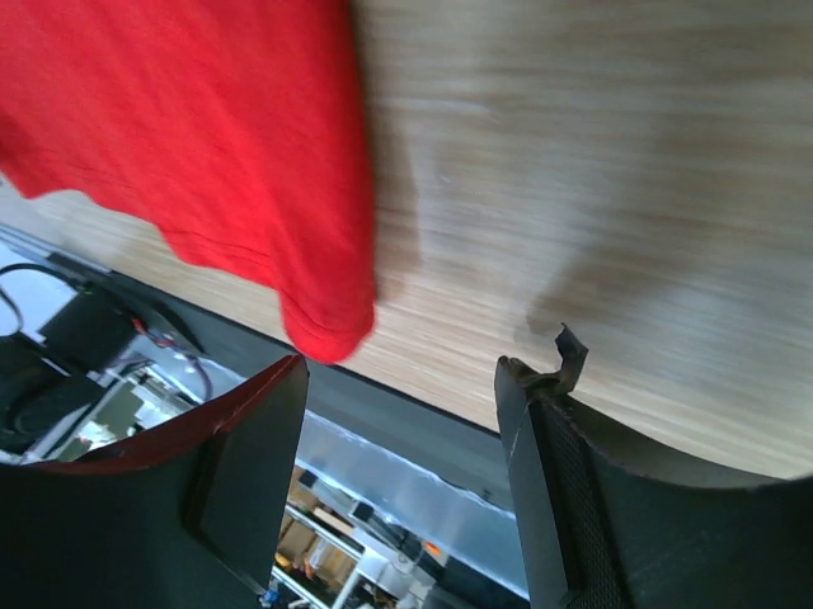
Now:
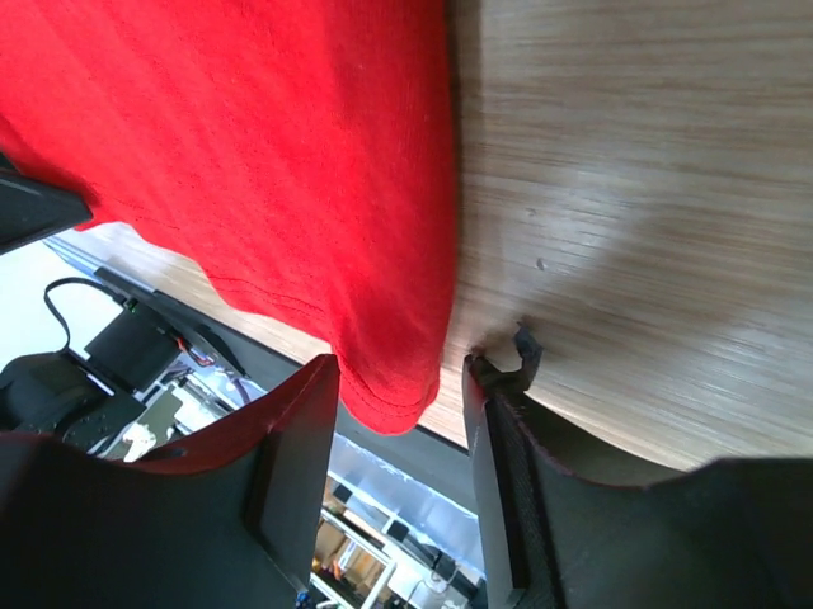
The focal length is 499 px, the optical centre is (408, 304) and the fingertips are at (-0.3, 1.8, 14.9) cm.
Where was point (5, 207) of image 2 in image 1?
out of view
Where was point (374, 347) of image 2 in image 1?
[311, 277]
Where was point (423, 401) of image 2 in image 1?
[359, 328]
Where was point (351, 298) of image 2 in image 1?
[288, 232]
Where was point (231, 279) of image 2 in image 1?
[182, 232]
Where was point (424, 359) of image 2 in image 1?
[354, 280]
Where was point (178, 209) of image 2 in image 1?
[127, 163]
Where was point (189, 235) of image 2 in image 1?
[140, 188]
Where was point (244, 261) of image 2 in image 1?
[192, 211]
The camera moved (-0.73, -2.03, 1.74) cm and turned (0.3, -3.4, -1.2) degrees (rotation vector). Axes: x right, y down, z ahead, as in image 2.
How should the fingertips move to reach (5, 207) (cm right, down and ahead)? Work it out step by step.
Same point in image 1: out of view, so can't triangulate
Depth ~ 21.1 cm
Right of the camera ~ -17.3 cm
Down from the camera ~ -4.1 cm
Offset = (right, down, depth) - fingertips = (-17.3, -4.1, 21.1) - (-0.3, 1.8, 14.9) = (-17.0, -5.9, 6.2) cm
Is that point where the fingertips would close? no
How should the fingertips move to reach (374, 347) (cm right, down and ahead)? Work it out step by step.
Same point in image 1: (311, 277)
Lens distortion: small
Corrected for the turn = (311, 277) rotated by (-0.3, 3.4, 1.2) degrees = (342, 278)
Parallax in y = 278 - 347 = -69 px
Pixels from centre = 278 - 304 = -26 px
Depth = (focal length * move down - pixels from centre * move ahead) / parallax = (499 * (-2.03) - (-26) * 1.74) / (-69) = (-1012.97 - (-45.24)) / (-69) = -967.73 / (-69) = 14.0 cm
Right of the camera = (x - centre x) * depth / focal length = (374 - 408) * 14.0 / 499 = -1.0 cm
Down from the camera = (y - centre y) * depth / focal length = (347 - 304) * 14.0 / 499 = 1.2 cm
Offset = (right, down, depth) - fingertips = (-1.0, 1.2, 14.0) - (-0.3, 1.8, 14.9) = (-0.7, -0.6, -0.9) cm
Is that point where the fingertips would close? maybe
